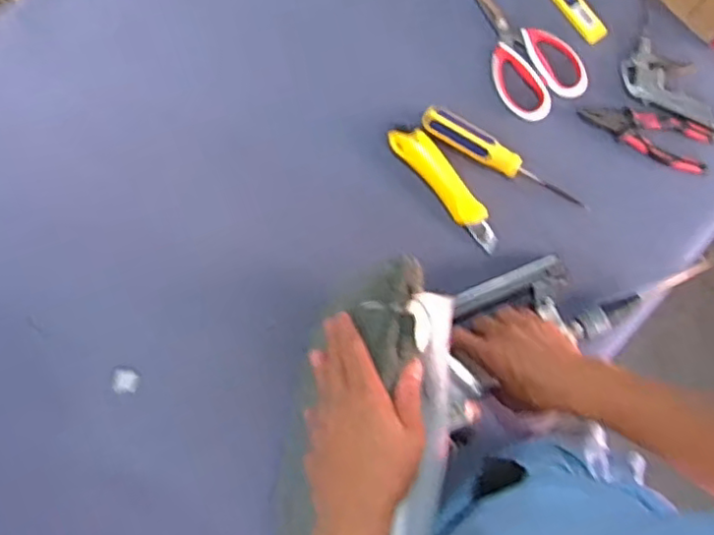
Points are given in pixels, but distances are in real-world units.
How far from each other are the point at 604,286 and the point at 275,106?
0.424m

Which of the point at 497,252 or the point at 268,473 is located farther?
the point at 268,473

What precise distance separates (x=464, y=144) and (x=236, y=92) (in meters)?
0.280

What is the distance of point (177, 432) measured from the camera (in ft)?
2.484

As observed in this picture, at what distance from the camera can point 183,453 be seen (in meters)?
0.755

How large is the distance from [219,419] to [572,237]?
1.426 ft

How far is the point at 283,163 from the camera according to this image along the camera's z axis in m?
0.754

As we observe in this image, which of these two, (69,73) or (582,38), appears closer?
(582,38)

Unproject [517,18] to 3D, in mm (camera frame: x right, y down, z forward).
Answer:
(188, -292, 704)

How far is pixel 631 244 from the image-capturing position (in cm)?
67.4

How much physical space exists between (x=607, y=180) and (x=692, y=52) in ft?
0.621

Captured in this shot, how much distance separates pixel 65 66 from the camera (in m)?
0.781

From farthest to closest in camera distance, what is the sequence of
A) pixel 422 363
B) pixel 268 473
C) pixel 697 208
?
1. pixel 268 473
2. pixel 697 208
3. pixel 422 363

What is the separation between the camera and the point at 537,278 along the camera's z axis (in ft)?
2.177

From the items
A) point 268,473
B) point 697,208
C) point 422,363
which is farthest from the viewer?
point 268,473

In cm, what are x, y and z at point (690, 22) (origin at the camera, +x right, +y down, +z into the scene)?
(39.2, -28.7, 68.0)

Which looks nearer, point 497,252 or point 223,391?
point 497,252

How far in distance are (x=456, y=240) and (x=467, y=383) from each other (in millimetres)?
152

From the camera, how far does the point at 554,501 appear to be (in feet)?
1.568

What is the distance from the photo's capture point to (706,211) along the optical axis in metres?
0.679

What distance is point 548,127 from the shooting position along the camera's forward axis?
2.252 ft

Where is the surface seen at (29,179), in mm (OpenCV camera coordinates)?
(-357, -103, 763)

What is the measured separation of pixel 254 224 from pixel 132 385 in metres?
0.205
